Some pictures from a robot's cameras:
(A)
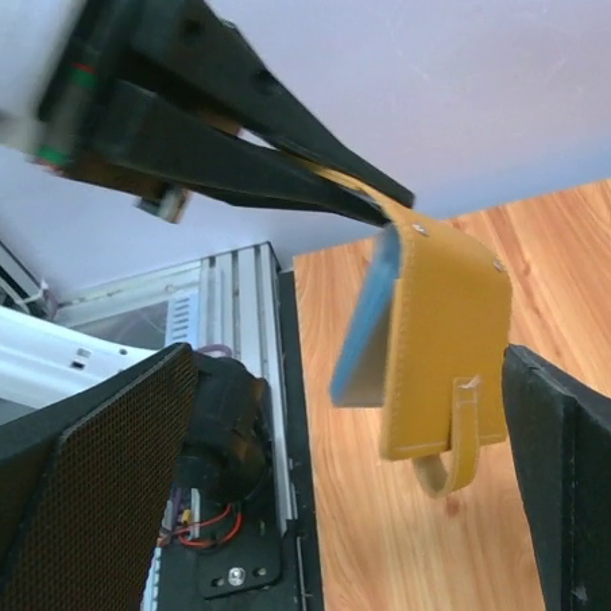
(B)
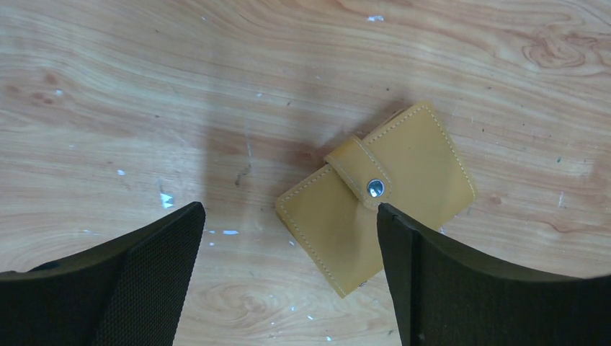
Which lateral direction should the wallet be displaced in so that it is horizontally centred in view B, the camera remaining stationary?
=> Left
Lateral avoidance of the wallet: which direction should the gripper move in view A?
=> Left
